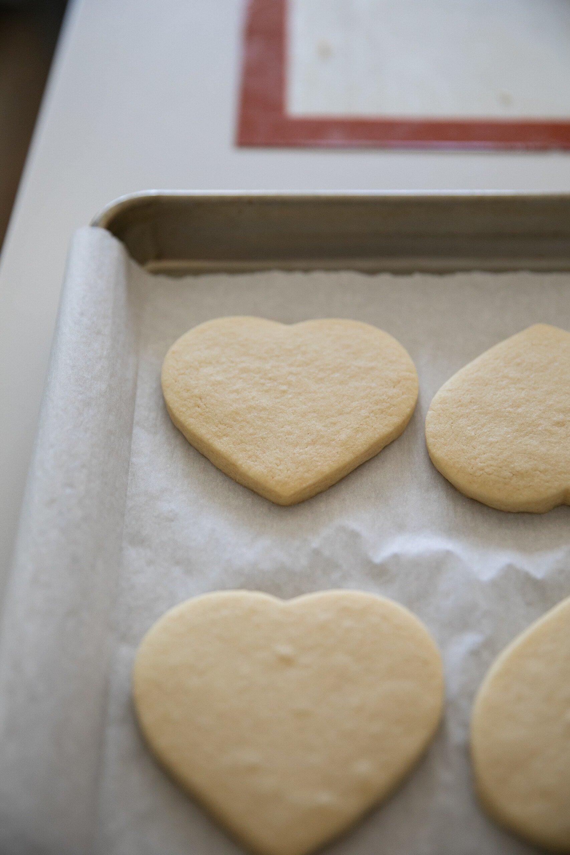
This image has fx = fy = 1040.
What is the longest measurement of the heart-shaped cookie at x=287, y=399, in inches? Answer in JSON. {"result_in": 3.3}
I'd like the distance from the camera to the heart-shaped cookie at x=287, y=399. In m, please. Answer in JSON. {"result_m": 0.346}
